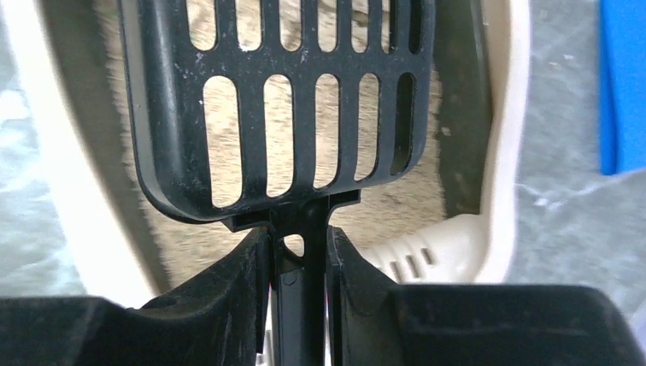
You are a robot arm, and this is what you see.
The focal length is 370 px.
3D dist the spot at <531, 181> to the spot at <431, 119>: 13.1 centimeters
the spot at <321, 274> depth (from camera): 13.4 centimeters
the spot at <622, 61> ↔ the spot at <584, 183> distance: 11.5 centimeters
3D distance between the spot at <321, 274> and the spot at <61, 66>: 14.4 centimeters
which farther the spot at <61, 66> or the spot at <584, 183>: the spot at <584, 183>
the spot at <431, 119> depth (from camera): 29.9 centimeters
